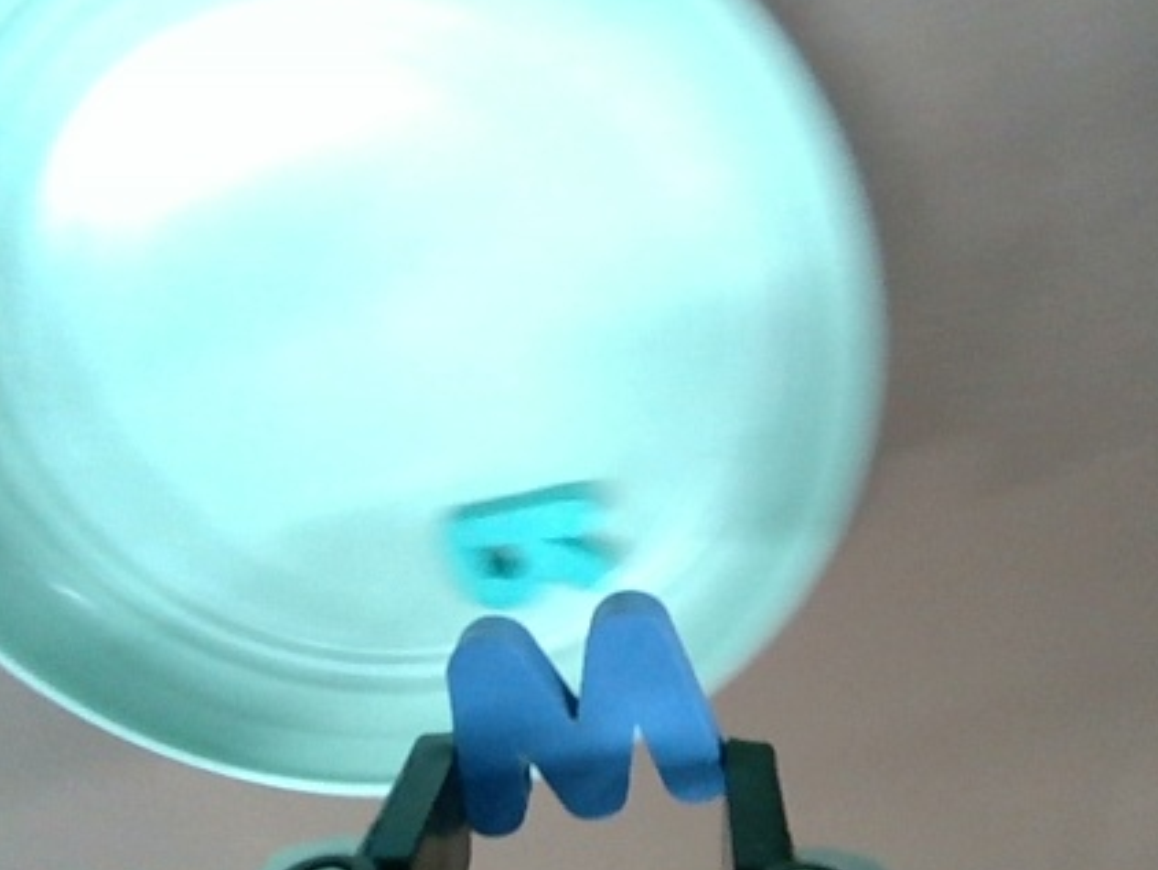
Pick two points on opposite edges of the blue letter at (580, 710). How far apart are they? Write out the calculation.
Actual size: about 3.4 cm
Edge pixels: (454, 732), (700, 690)
Apparent size = sqrt((700 - 454)^2 + (732 - 690)^2) = 250 px
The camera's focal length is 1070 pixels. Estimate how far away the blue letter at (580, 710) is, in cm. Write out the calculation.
Depth = focal length * actual size / apparent size = 1070 * 3.4 / 250 = 14.6 cm
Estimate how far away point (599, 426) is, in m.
0.23
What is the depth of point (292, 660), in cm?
25.0
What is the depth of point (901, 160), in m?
0.21
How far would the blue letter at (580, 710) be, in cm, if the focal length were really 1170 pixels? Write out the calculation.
Depth = focal length * actual size / apparent size = 1170 * 3.4 / 250 = 15.9 cm
